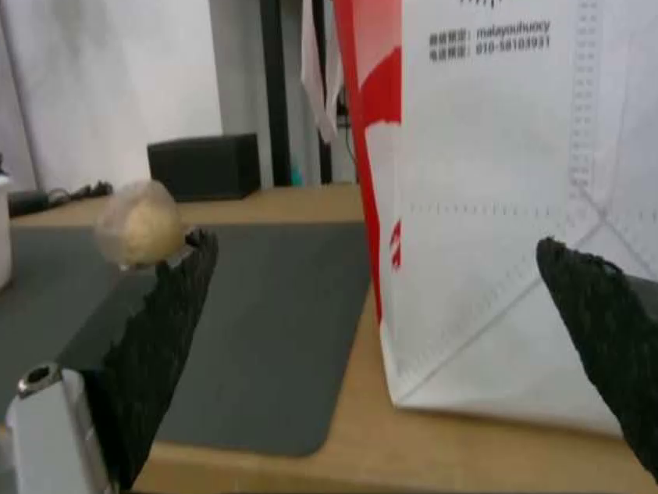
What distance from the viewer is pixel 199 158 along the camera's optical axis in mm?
801

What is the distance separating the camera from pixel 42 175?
104.6 cm

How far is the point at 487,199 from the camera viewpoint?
197 mm

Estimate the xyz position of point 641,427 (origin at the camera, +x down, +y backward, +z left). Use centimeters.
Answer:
(3.0, -8.0, -6.9)

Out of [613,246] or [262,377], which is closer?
[613,246]

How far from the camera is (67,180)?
1.033 metres

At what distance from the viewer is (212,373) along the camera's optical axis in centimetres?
30.1

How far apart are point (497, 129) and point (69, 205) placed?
97.6 cm

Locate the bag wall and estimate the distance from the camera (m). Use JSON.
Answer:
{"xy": [530, 184], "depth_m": 0.187}

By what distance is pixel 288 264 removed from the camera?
1.568 feet

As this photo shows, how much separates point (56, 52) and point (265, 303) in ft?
3.035

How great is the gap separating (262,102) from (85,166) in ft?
1.575

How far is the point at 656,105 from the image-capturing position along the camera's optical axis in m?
0.162

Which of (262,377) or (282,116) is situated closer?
(262,377)

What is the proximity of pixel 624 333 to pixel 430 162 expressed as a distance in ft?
0.444

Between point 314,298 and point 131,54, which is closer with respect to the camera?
point 314,298

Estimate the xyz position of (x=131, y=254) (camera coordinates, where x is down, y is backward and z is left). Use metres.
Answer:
(0.007, -0.488, 0.249)

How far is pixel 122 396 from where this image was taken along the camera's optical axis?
0.080 meters
